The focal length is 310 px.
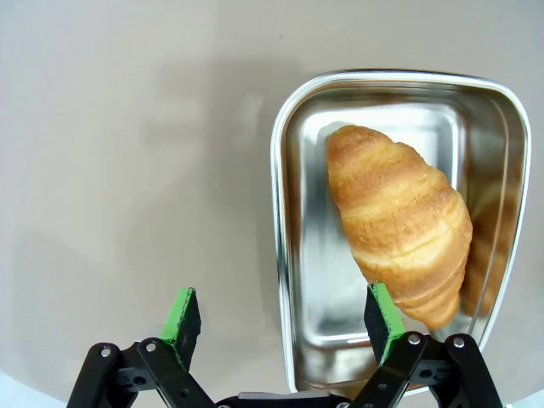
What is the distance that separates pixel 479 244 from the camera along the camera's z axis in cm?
15.5

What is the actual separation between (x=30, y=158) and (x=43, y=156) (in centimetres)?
1.5

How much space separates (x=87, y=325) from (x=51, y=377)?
0.142 metres

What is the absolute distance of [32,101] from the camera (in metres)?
0.159

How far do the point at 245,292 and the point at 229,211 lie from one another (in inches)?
2.28

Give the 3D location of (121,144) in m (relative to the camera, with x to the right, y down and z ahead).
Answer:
(-0.091, -0.038, 0.169)

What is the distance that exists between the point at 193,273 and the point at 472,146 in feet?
0.633

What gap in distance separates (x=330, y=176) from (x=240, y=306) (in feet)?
0.364

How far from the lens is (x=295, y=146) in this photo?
165 mm

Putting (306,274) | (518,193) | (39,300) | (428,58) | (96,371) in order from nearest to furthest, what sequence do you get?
(96,371), (518,193), (428,58), (306,274), (39,300)

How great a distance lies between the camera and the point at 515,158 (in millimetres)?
120

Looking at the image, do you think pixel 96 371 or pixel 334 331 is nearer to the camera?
pixel 96 371

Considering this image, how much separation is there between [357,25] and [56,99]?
192 millimetres

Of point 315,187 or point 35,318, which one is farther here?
point 35,318

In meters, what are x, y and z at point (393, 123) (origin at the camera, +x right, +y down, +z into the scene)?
(0.069, -0.048, 0.161)

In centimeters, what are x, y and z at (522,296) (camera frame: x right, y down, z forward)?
(22.4, 7.9, 20.2)

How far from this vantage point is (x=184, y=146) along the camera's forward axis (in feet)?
0.556

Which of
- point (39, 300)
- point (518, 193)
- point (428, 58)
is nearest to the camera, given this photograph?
point (518, 193)

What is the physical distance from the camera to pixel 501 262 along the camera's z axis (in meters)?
0.135

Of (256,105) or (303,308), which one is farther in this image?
(303,308)

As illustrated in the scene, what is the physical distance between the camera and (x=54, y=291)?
0.680ft

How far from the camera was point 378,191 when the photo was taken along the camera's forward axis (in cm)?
13.4

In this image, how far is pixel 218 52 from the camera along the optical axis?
0.152m
